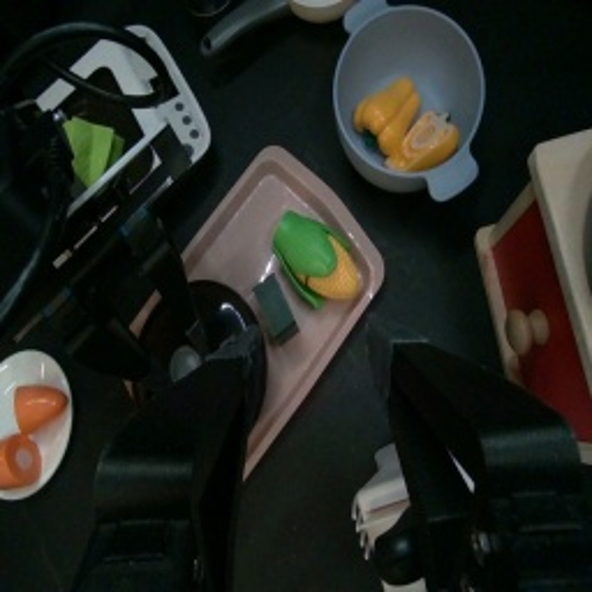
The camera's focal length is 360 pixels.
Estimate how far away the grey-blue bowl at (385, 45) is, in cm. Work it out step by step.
Real size ≈ 12.1 cm
Edge pixels: (335, 93), (482, 107)
Size in pixels = sqrt((482 - 335)^2 + (107 - 93)^2) = 148 px
Distance = focal length * real size / size in pixels = 360 * 12.1 / 148 = 29.4 cm
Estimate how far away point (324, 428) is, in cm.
31.2
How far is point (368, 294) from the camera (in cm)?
31.4
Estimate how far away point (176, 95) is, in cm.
36.1
